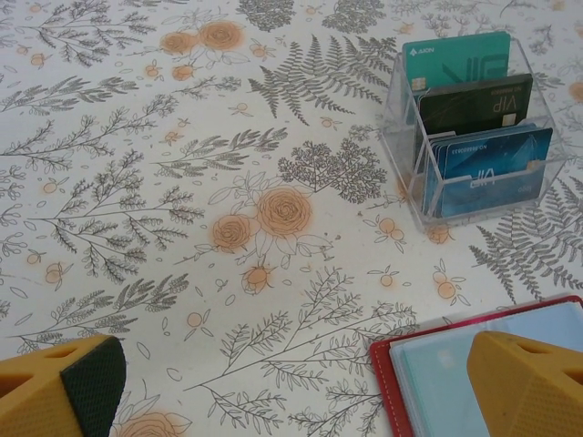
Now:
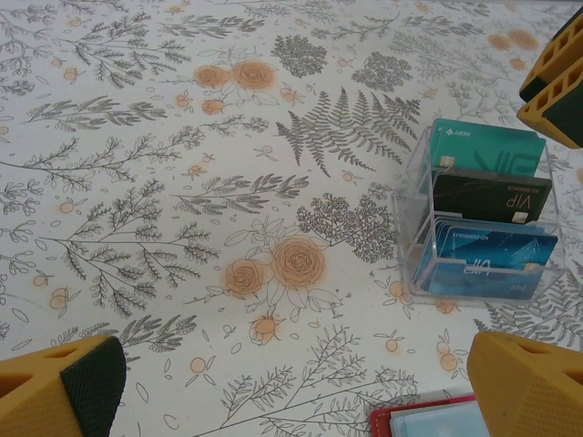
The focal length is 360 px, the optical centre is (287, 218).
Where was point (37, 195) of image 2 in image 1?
[20, 179]
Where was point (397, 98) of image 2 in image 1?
[371, 38]
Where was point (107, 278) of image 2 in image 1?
[97, 248]
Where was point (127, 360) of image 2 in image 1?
[126, 323]
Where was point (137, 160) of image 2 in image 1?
[113, 134]
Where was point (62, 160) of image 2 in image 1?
[40, 144]
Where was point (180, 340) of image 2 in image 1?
[175, 299]
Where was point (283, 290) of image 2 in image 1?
[272, 240]
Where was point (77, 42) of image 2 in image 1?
[40, 27]
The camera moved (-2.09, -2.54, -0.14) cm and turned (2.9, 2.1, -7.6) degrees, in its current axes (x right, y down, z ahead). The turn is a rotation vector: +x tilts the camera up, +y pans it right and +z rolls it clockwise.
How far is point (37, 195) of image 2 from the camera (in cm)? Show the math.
Match in image 1: (20, 179)
Lens distortion: small
Corrected for the turn = (20, 179) rotated by (-2.9, -2.1, 7.6) degrees = (7, 160)
Shift in y = 160 - 195 = -35 px
Pixels from centre = 160 - 218 = -58 px
Depth = (focal length * move down - pixels from centre * move ahead) / shift = (360 * (-2.54) - (-58) * (-0.14)) / (-35) = (-914.4 - 8.12) / (-35) = -922.52 / (-35) = 26.4 cm
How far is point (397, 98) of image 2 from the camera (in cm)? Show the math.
Match in image 1: (371, 38)
Lens distortion: small
Corrected for the turn = (371, 38) rotated by (-2.9, -2.1, 7.6) degrees = (377, 73)
Shift in y = 73 - 98 = -25 px
Pixels from centre = 73 - 218 = -145 px
Depth = (focal length * move down - pixels from centre * move ahead) / shift = (360 * (-2.54) - (-145) * (-0.14)) / (-25) = (-914.4 - 20.3) / (-25) = -934.7 / (-25) = 37.4 cm
